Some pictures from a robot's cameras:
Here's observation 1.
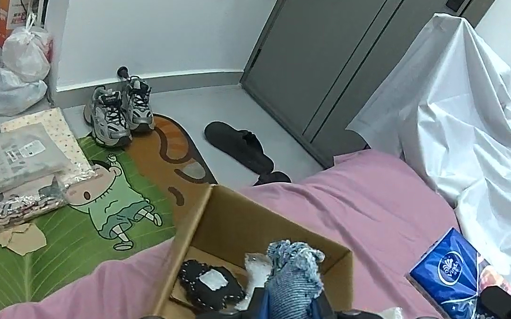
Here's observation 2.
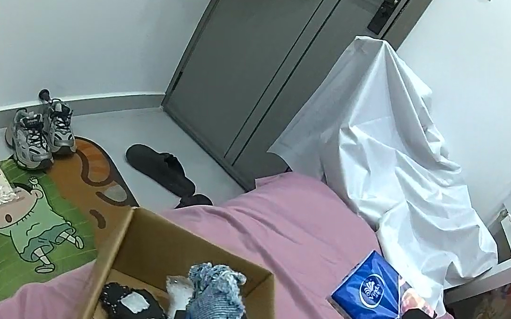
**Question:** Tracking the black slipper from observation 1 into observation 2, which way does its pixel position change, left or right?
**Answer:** left

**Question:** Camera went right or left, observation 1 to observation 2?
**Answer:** right

